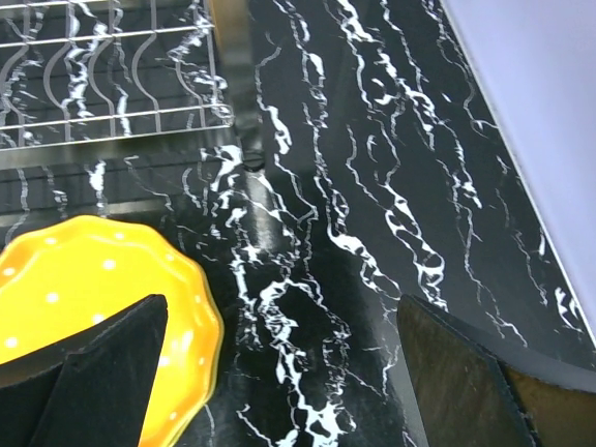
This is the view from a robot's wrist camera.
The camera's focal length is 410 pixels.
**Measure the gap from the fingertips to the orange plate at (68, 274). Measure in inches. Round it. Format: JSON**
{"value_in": 10}

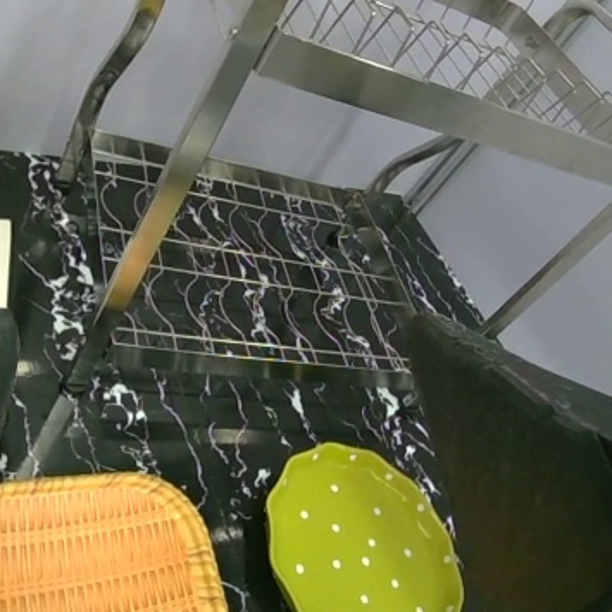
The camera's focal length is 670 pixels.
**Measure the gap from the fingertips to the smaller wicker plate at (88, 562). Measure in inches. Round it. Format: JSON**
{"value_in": 15}

